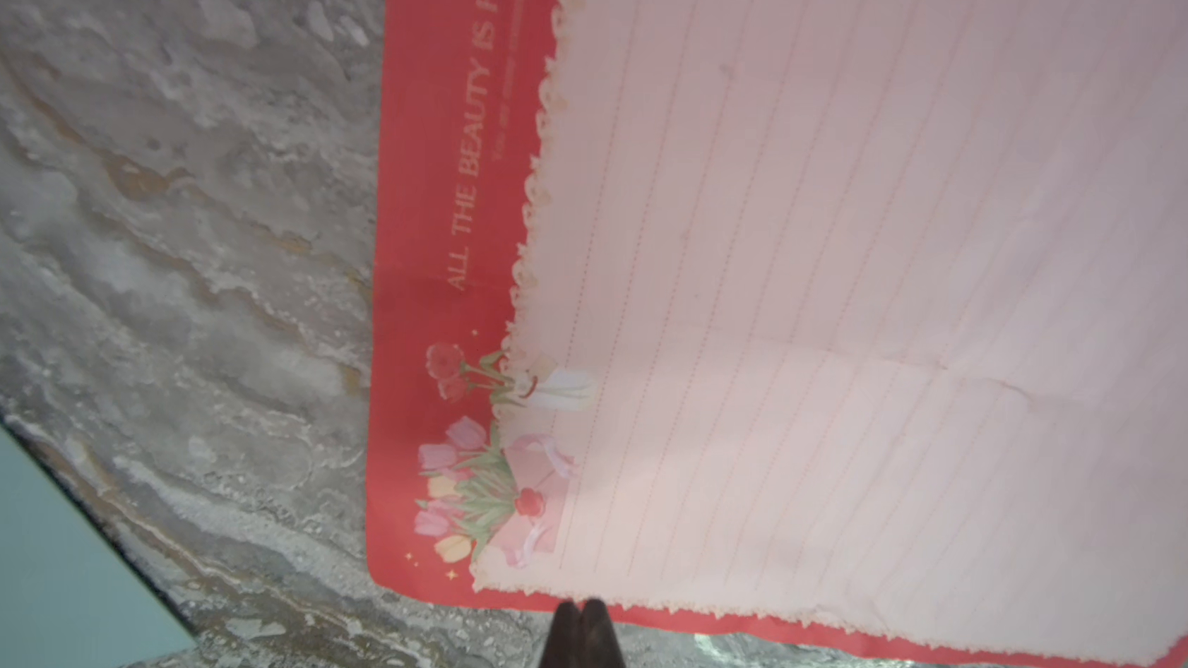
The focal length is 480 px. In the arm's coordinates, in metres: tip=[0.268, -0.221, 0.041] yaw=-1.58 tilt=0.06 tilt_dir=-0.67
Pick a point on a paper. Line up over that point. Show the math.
Paper: at (852, 390)
Going straight down, the gripper lands at: (577, 511)
Gap right in the picture ≈ 0.065 m
Gap up in the picture ≈ 0.032 m
Picture right, in the arm's axes = (cos(yaw), sin(yaw)) = (cos(-1.58), sin(-1.58)) = (-0.009, -1.000)
Picture up, in the arm's axes = (-sin(yaw), cos(yaw)) = (1.000, -0.009)
Move = gap right × picture right + gap up × picture up = 0.065 × (-0.009, -1.000) + 0.032 × (1.000, -0.009) = (0.031, -0.065) m
Target = tip + move = (0.268, -0.221) + (0.031, -0.065) = (0.299, -0.286) m
Length of the move = √(0.031² + (-0.065)²) = 0.072 m
Lined up to begin with (within 0.02 m)? 0.072 ≥ 0.02, so no
